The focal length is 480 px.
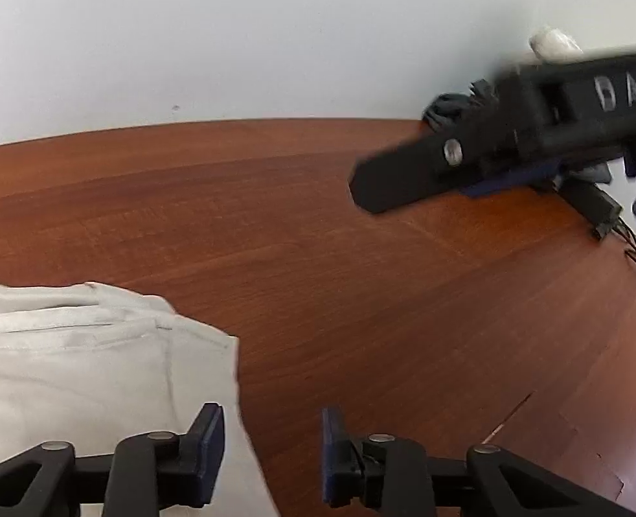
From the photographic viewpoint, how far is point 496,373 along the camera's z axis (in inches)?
14.45

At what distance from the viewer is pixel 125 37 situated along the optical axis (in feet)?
1.383

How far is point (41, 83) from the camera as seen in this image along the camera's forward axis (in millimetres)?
387

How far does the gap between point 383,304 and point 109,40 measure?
1.184 ft

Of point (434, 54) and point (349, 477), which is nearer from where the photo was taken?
point (349, 477)

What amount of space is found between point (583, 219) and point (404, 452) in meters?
0.838

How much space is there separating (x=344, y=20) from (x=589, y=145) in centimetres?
56.2

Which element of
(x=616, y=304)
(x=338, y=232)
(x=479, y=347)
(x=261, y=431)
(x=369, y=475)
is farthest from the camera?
(x=616, y=304)

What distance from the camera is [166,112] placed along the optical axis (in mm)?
510

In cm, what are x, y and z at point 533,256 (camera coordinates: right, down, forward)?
(27.6, -0.6, 57.5)

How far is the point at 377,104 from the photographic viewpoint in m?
0.735

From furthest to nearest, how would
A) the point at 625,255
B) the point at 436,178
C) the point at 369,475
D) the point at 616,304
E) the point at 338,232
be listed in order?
the point at 625,255 > the point at 616,304 > the point at 338,232 > the point at 436,178 > the point at 369,475

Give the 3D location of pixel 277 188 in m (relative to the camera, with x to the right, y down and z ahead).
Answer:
(-0.039, -0.070, 0.476)

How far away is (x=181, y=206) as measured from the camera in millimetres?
397

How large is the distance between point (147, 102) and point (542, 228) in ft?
1.834

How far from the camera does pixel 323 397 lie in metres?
0.292

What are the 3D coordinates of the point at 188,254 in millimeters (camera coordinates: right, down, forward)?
(-95, -3, 349)

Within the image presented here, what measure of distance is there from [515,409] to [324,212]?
25.3 centimetres

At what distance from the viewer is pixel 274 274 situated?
1.210 feet

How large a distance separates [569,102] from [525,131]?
1.5 centimetres

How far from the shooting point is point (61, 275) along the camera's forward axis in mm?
285

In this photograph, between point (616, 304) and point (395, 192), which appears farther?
point (616, 304)

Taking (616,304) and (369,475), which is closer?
(369,475)
